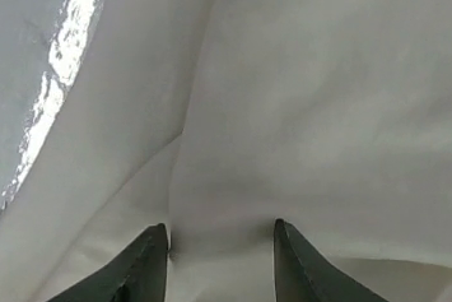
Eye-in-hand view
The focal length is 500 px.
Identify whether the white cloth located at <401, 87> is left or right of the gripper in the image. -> Right
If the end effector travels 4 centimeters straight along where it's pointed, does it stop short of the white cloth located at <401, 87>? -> No
